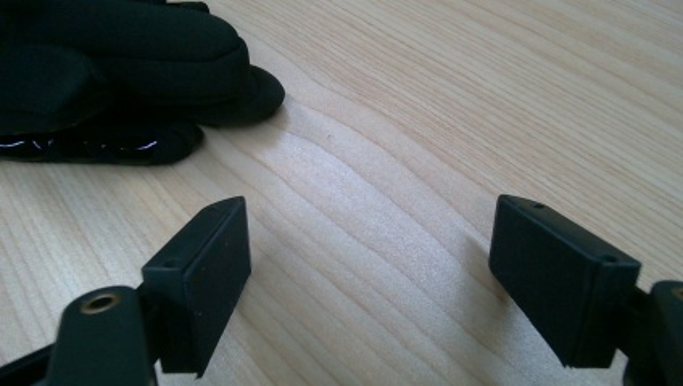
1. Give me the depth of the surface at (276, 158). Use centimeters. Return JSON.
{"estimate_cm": 12.3}
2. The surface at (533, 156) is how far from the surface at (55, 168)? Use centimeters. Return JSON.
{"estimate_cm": 16.8}
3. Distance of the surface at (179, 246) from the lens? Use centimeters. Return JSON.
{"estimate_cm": 6.6}
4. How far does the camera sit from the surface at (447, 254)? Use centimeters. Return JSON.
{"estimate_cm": 10.6}
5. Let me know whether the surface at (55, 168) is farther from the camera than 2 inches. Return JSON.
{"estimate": true}
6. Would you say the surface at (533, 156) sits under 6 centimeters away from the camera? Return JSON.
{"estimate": false}
